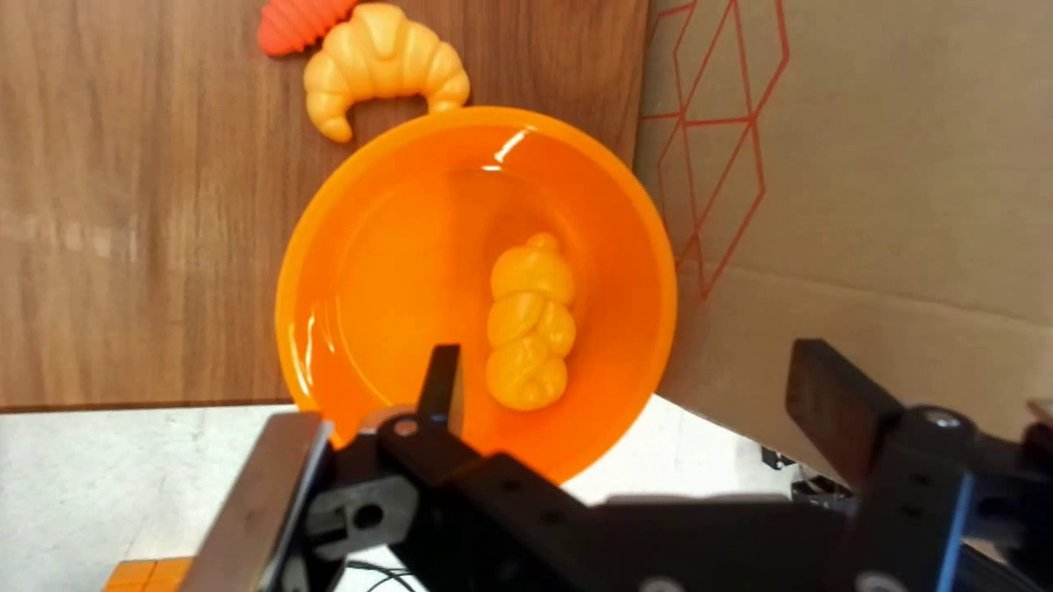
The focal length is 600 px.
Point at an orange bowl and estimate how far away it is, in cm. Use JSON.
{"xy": [480, 175], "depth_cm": 27.0}
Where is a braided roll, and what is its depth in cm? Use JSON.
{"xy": [531, 330], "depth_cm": 26.2}
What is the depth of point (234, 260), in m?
0.25
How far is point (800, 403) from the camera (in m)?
0.16
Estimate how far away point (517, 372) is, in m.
0.26
